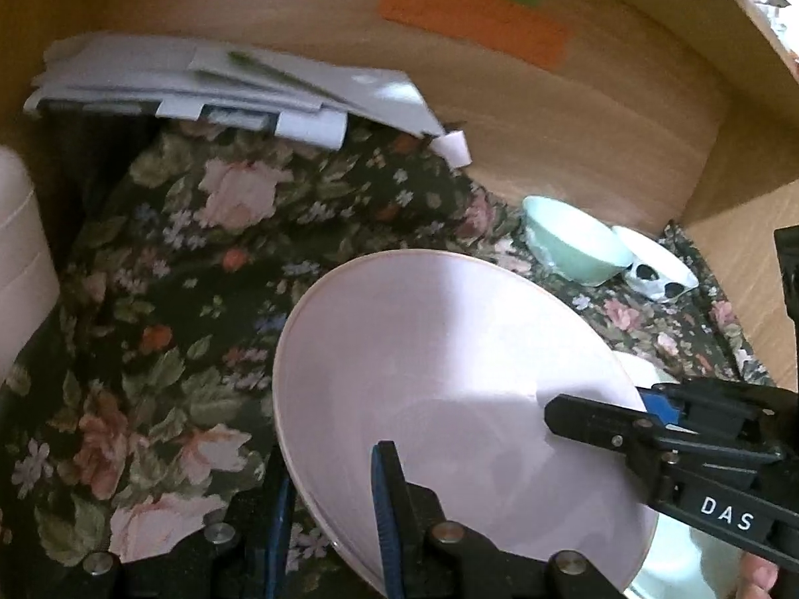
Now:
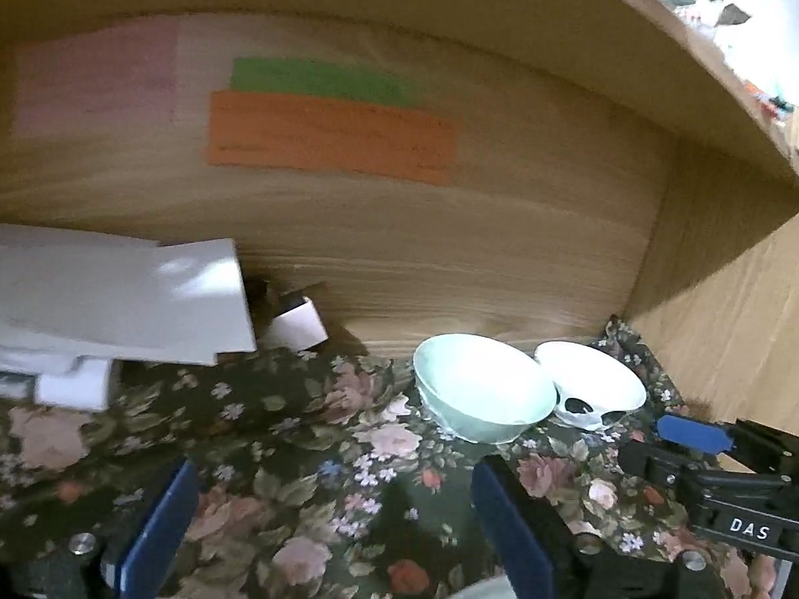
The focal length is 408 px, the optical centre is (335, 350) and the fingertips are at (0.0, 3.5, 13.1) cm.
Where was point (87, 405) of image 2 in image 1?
[326, 144]
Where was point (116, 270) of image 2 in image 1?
[316, 68]
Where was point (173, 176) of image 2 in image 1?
[346, 20]
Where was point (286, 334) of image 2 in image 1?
[442, 152]
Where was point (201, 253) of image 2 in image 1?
[381, 76]
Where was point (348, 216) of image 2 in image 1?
[482, 80]
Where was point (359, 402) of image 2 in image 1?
[484, 225]
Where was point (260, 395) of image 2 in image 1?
[426, 189]
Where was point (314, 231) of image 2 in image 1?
[455, 86]
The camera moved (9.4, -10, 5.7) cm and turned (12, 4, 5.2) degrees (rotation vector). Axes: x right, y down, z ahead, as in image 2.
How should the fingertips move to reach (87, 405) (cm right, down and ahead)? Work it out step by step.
Same point in image 1: (326, 144)
Lens distortion: too large to triangulate
Depth by eye ~ 17.6 cm
Right of the camera ~ -12.4 cm
Down from the camera ~ 2.7 cm
Offset = (right, down, depth) - fingertips = (-12.4, 2.7, 17.6) - (0.0, 3.5, 13.1) = (-12.4, -0.8, 4.5) cm
Between the fingers? no
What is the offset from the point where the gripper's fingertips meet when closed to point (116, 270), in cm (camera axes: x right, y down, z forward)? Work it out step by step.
Same point in image 1: (316, 68)
Lens distortion: too large to triangulate
Depth by eye ~ 23.9 cm
Right of the camera ~ -14.5 cm
Down from the camera ~ -5.3 cm
Offset = (right, down, depth) - fingertips = (-14.5, -5.3, 23.9) - (0.0, 3.5, 13.1) = (-14.5, -8.8, 10.8) cm
Between the fingers? no
